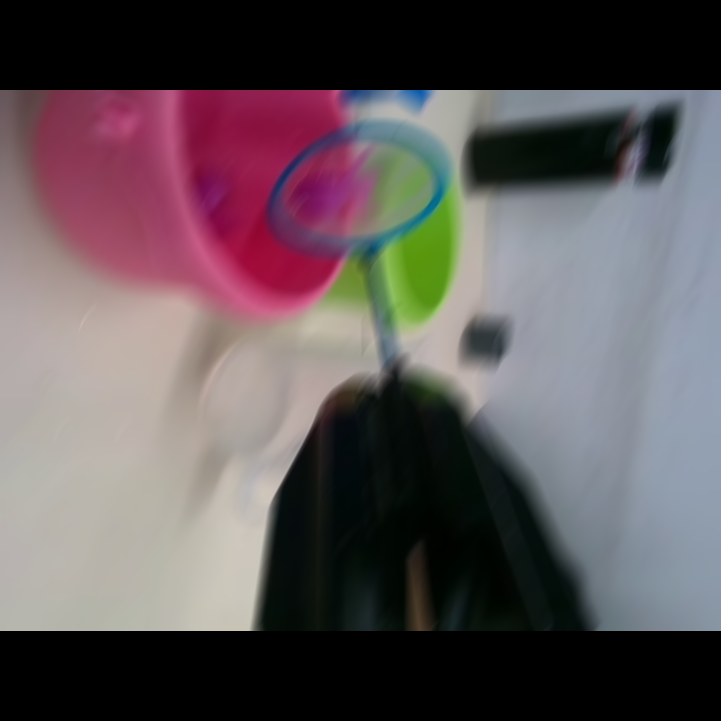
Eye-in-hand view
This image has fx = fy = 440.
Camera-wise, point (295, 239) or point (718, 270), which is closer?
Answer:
point (295, 239)
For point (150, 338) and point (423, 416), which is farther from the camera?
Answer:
point (150, 338)
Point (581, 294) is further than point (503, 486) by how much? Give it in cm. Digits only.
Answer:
59.3
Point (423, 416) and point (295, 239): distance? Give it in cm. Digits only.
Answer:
9.6
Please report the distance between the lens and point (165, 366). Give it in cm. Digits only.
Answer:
21.7
